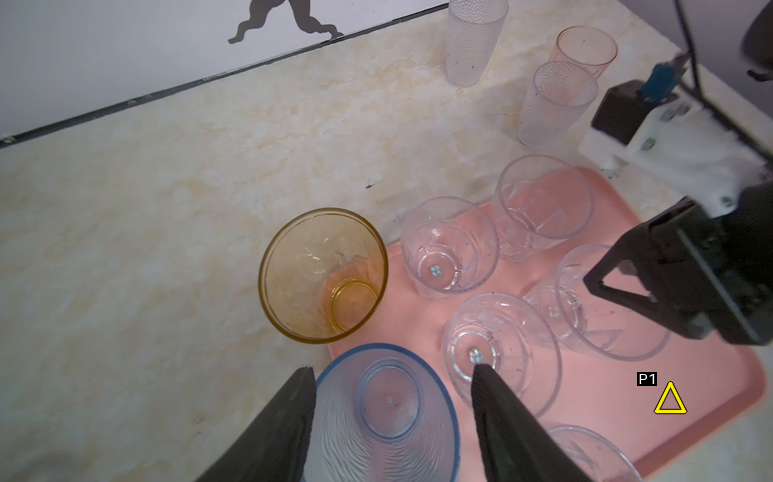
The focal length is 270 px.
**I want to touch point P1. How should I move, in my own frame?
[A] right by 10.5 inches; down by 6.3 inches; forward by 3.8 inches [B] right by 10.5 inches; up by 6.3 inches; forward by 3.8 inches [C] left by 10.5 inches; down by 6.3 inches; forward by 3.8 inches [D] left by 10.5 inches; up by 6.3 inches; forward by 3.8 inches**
A

